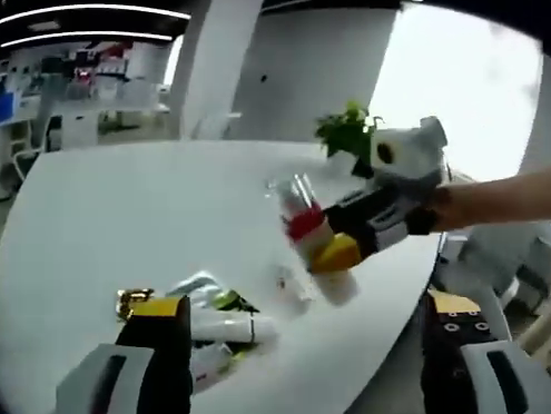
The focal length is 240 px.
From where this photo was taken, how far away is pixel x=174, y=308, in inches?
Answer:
Approximately 3.7 inches.
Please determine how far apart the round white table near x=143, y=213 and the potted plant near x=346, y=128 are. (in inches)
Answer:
Approximately 37.0 inches.
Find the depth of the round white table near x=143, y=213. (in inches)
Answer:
Approximately 20.0 inches.
